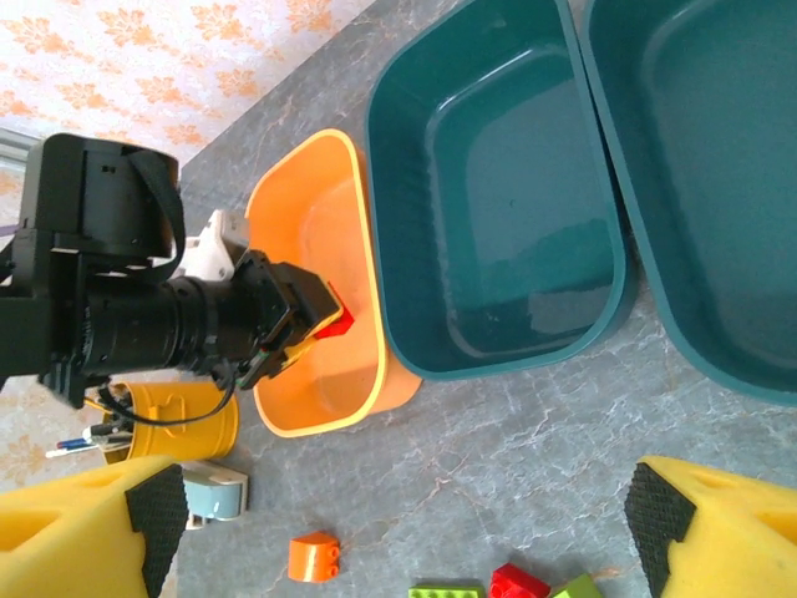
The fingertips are 235 millimetres off the table.
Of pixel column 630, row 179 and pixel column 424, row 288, pixel column 630, row 179 is higher.
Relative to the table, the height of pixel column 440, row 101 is 17 millimetres.
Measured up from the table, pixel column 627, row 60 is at 27 millimetres.
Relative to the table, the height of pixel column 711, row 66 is 0 millimetres.
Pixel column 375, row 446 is 0 millimetres above the table.
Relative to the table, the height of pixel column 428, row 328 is 35 millimetres.
